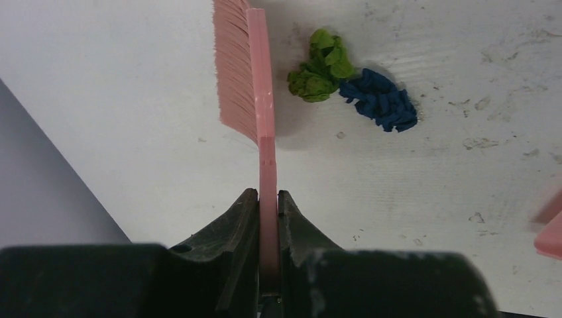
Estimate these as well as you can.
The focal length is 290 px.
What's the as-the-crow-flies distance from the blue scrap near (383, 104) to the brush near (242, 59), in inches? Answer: My estimate is 3.9 in.
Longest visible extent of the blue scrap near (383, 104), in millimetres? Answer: Best guess, 56 mm.
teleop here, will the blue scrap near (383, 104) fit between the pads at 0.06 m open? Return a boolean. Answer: True
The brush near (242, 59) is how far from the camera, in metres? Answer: 0.189 m, roughly.
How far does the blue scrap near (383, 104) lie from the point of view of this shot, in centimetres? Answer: About 19.5 cm from the camera.
